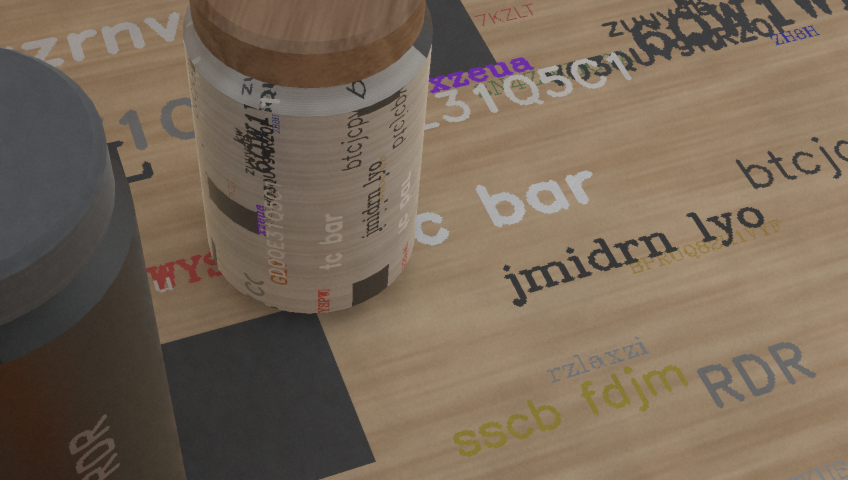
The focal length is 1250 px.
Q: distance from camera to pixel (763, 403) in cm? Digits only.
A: 36.3
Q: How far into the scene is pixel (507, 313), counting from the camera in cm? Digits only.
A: 37.7
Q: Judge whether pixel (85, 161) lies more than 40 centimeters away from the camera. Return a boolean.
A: false
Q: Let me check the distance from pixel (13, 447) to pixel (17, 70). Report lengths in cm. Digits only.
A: 6.9
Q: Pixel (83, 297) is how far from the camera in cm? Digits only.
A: 21.9
